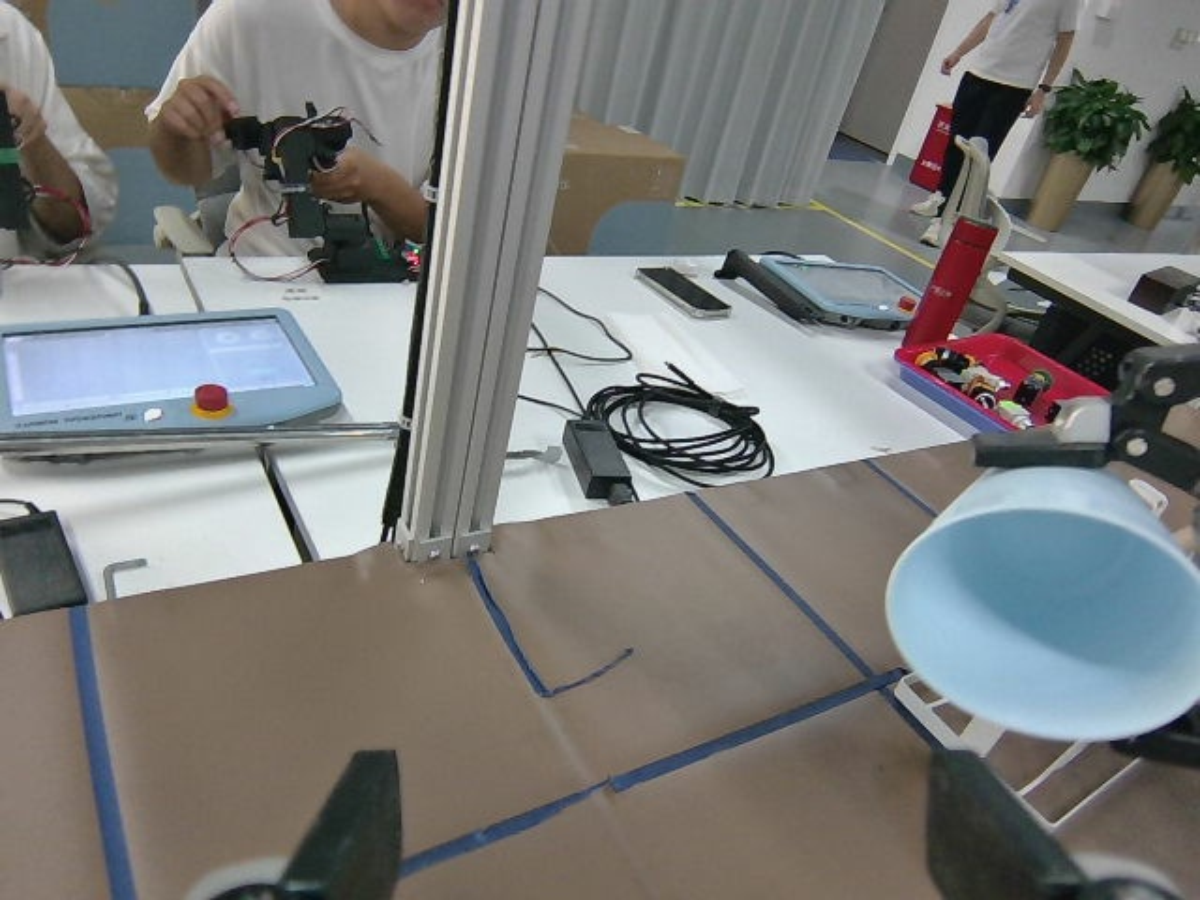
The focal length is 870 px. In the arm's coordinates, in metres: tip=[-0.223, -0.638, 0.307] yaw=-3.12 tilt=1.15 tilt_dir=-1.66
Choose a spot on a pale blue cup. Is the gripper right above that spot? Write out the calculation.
Pale blue cup: pixel (1043, 604)
Where the gripper would land: below the image
Error right in the image: about 0.172 m
Error up in the image: about 0.148 m
Image right, in the arm's axes = (cos(yaw), sin(yaw)) = (cos(-3.12), sin(-3.12)) = (-1.000, -0.022)
Image up, in the arm's axes = (-sin(yaw), cos(yaw)) = (0.022, -1.000)
Move = error right * image right + error up * image up = 0.172 * (-1.000, -0.022) + 0.148 * (0.022, -1.000) = (-0.169, -0.152) m
Target = tip + move = (-0.223, -0.638) + (-0.169, -0.152) = (-0.392, -0.790) m
Length of the move = sqrt((-0.169)^2 + (-0.152)^2) = 0.227 m
Lined up (within 0.02 m)? 0.227 >= 0.02, so no
